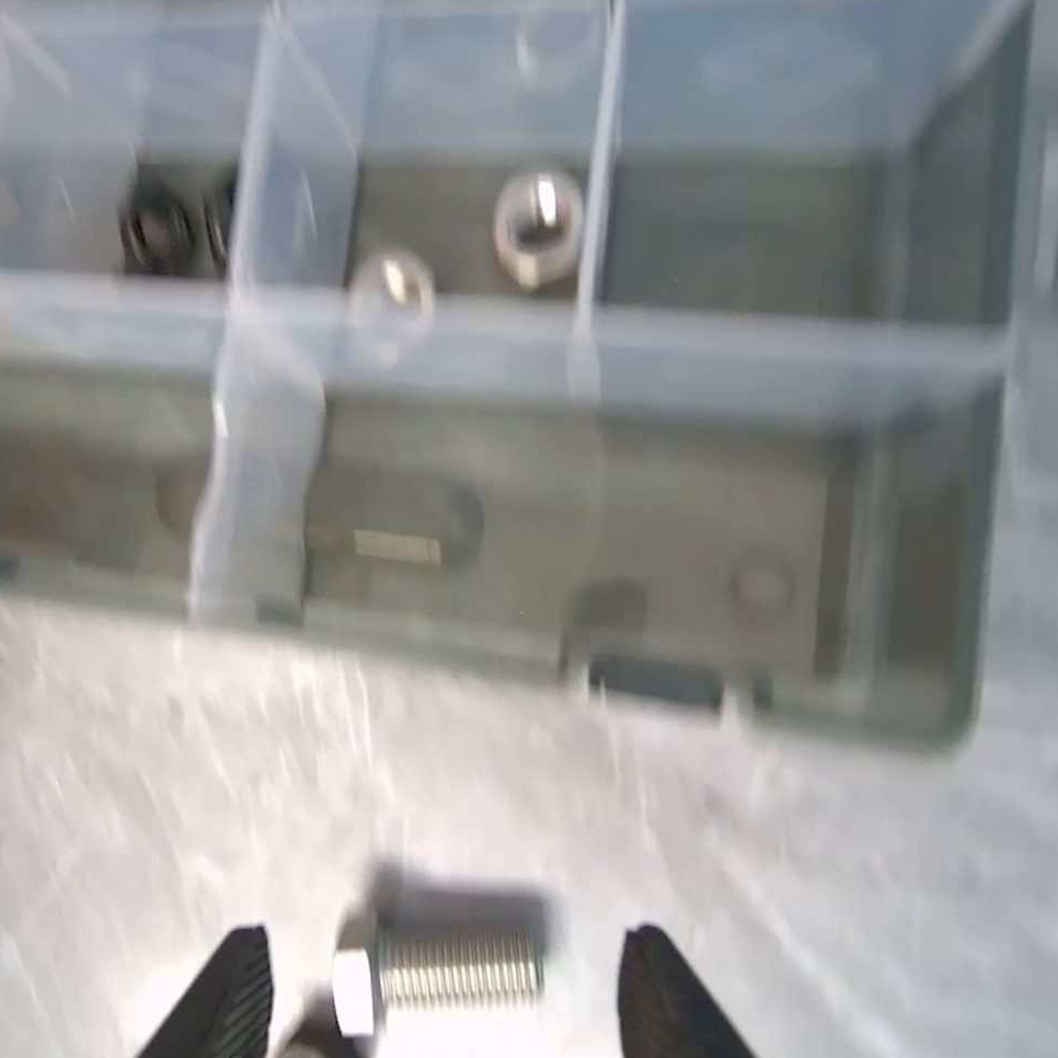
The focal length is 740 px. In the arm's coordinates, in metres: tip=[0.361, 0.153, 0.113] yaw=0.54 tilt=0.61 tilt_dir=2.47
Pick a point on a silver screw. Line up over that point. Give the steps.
Silver screw: at (439, 974)
Going straight down, the gripper lands at: (527, 791)
Error right in the image ≈ -0.020 m
Error up in the image ≈ -0.037 m
Image right, in the arm's axes = (cos(yaw), sin(yaw)) = (cos(0.54), sin(0.54)) = (0.858, 0.514)
Image up, in the arm's axes = (-sin(yaw), cos(yaw)) = (-0.514, 0.858)
Move = error right × image right + error up × image up = -0.020 × (0.858, 0.514) + (-0.037) × (-0.514, 0.858) = (0.002, -0.042) m
Target = tip + move = (0.361, 0.153) + (0.002, -0.042) = (0.363, 0.111) m
Distance to move = √(0.002² + (-0.042)²) = 0.042 m
Lined up before the move (within 0.02 m)? 0.042 ≥ 0.02, so no
